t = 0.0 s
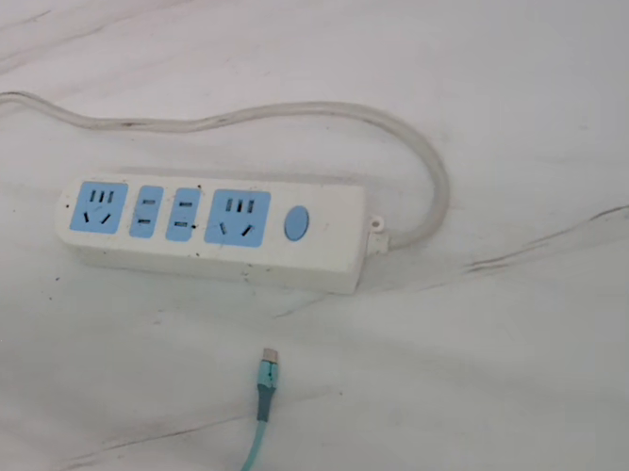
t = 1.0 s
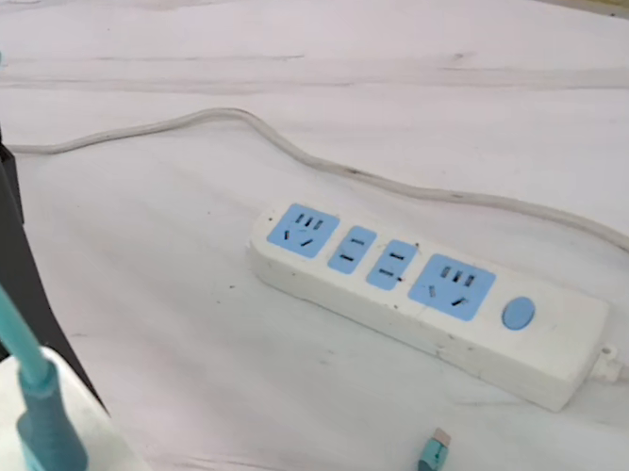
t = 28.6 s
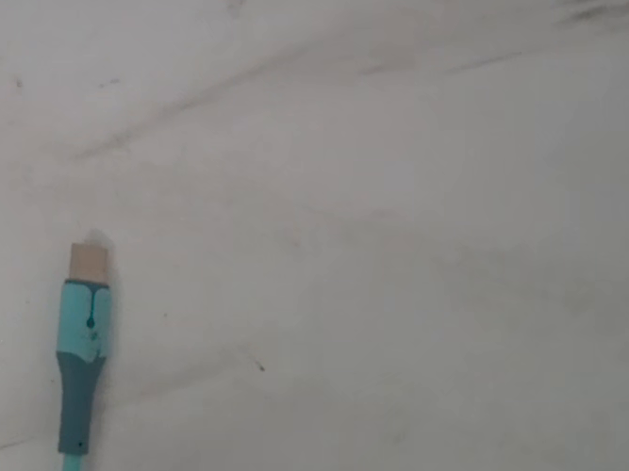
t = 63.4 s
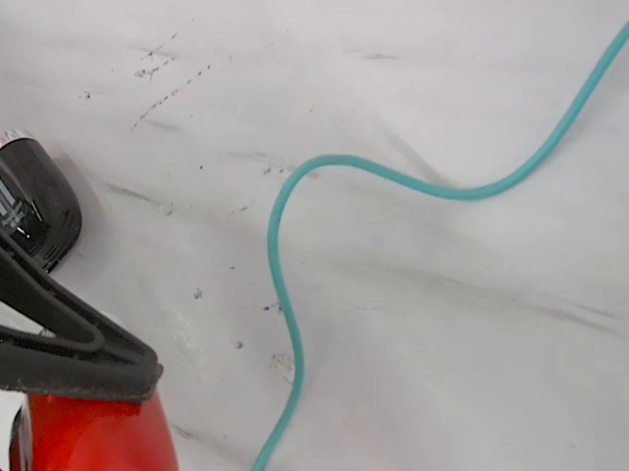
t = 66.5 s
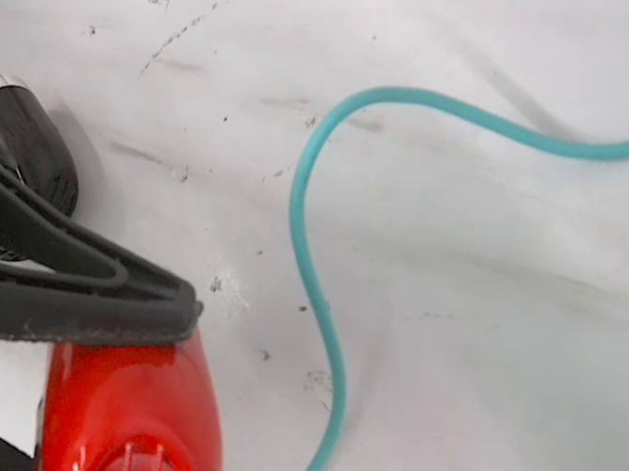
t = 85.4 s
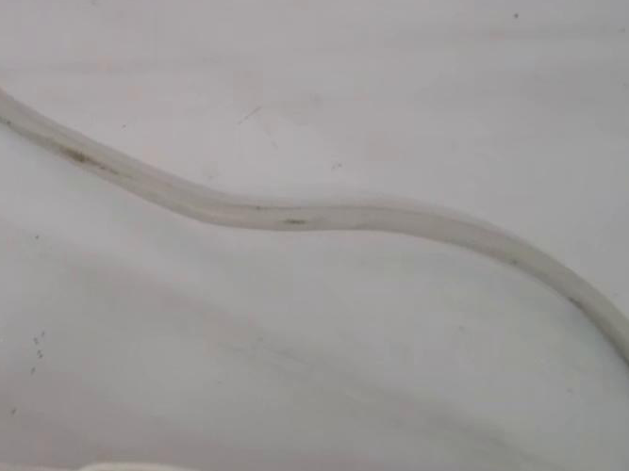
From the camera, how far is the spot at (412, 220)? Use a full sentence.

From the viewpoint of this photo, the spot at (412, 220) is 21.9 cm away.

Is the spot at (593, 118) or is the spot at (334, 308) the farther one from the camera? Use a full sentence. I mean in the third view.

Of the two, the spot at (593, 118) and the spot at (334, 308), the farther is the spot at (593, 118).

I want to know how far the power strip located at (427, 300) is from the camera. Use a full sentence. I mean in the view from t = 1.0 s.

The range from the camera to the power strip located at (427, 300) is 37.7 cm.

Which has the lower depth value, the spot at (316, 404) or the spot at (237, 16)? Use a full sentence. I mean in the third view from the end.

Between the spot at (316, 404) and the spot at (237, 16), the one more in the foreground is the spot at (316, 404).

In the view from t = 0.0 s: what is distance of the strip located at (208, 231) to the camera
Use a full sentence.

The distance from the camera to the strip located at (208, 231) comes out to 37.6 cm.

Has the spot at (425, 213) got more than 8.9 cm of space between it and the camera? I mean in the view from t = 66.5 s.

yes

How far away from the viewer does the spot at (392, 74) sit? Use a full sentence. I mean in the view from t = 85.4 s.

The camera sees the spot at (392, 74) at a depth of 24.1 cm.

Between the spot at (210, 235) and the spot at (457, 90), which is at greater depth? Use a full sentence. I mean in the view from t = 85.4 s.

Comparing the spot at (457, 90) and the spot at (210, 235), the more distant object is the spot at (457, 90).

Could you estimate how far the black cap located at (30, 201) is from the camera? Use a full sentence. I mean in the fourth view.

Along the camera's viewing axis, the black cap located at (30, 201) is 29.3 cm out.

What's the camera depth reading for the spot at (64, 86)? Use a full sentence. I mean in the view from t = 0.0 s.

Measured from the camera, the spot at (64, 86) is 47.2 cm away.

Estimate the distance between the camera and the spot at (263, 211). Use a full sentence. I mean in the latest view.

The spot at (263, 211) appears at a camera distance of 20.5 cm.

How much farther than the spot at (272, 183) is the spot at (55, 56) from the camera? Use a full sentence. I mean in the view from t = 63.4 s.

Taking the spot at (272, 183) as the reference, the spot at (55, 56) is farther away by 6.2 cm.

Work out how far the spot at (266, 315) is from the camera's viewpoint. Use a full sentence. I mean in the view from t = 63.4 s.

Looking through the camera, the spot at (266, 315) is about 27.7 cm away.

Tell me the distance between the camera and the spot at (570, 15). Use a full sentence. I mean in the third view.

From where the picture was taken, the spot at (570, 15) is about 16.1 cm away.

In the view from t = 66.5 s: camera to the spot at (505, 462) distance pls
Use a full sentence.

From where the picture was taken, the spot at (505, 462) is about 18.1 cm away.

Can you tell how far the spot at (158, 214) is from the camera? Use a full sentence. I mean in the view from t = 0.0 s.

The spot at (158, 214) sits 38.2 cm from the camera.

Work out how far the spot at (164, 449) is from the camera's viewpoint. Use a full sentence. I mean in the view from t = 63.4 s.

The camera is separated from the spot at (164, 449) by 13.4 cm.

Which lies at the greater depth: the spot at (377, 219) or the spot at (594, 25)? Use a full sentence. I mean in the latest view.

Looking at the spot at (377, 219) and the spot at (594, 25), the one further back is the spot at (594, 25).

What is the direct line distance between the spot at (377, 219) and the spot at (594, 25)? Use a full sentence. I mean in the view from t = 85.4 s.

The estimated distance from the spot at (594, 25) to the spot at (377, 219) is 11.2 cm.

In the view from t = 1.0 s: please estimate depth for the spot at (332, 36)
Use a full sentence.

The picture puts the spot at (332, 36) at a depth of 59.3 cm.

